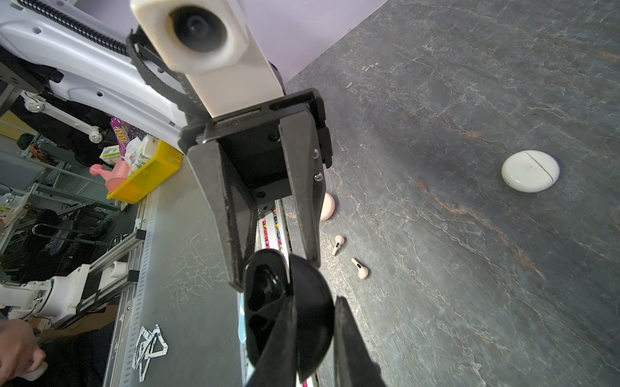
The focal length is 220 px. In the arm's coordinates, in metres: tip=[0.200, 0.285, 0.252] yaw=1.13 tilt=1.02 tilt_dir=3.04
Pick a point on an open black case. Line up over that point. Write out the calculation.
Open black case: pixel (265, 294)
Spot straight below the gripper: (312, 312)
Offset right in the image ≈ -0.019 m
Offset up in the image ≈ 0.007 m
Image right, in the arm's axes = (cos(yaw), sin(yaw)) = (cos(1.13), sin(1.13)) = (0.427, 0.904)
Image up, in the arm's axes = (-sin(yaw), cos(yaw)) = (-0.904, 0.427)
Move = offset right × image right + offset up × image up = -0.019 × (0.427, 0.904) + 0.007 × (-0.904, 0.427) = (-0.014, -0.014) m
Target = tip + move = (0.200, 0.285) + (-0.014, -0.014) = (0.186, 0.271) m
Distance to move = √((-0.014)² + (-0.014)²) = 0.01980 m
Lined up before moving (within 0.02 m)? 0.01980 < 0.02, so yes
